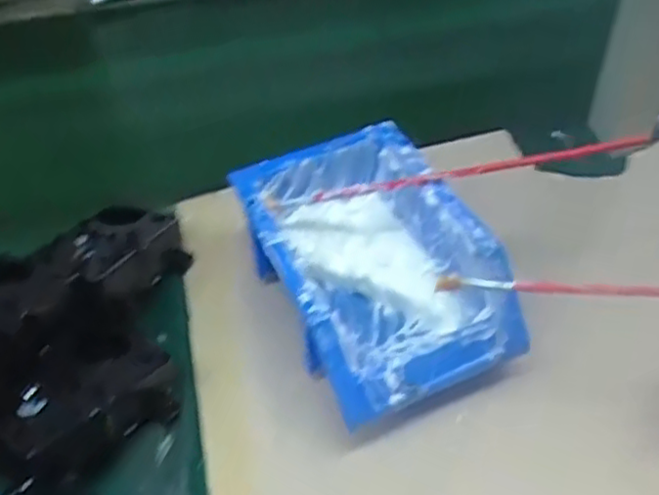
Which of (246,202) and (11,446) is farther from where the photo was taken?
(246,202)

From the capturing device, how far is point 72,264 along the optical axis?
428 mm

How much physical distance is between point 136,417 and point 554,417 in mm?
248

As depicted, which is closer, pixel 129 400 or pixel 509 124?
pixel 129 400

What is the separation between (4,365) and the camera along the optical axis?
1.197ft

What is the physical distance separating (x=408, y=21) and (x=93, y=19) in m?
0.381

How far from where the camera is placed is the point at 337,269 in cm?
46.7

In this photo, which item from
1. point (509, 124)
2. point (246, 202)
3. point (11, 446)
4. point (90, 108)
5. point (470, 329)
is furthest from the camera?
point (509, 124)

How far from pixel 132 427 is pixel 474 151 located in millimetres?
348

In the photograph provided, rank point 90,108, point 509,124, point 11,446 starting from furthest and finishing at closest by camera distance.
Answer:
point 509,124 > point 90,108 > point 11,446

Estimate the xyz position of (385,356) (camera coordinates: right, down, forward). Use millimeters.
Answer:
(36, 69, 430)

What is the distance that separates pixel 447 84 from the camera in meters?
0.888

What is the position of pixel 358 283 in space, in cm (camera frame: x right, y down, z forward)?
(2.0, 2.4, 46.1)

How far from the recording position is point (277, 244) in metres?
0.406

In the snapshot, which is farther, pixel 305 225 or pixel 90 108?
pixel 90 108

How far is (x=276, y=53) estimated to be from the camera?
0.880m

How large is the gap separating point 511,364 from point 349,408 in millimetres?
109

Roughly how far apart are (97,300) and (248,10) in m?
0.540

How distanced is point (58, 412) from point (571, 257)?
1.214 feet

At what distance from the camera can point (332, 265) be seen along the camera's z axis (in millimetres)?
469

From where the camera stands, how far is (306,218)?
0.483 m

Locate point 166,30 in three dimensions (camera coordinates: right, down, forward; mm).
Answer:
(-201, -267, 839)

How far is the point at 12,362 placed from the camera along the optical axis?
370mm
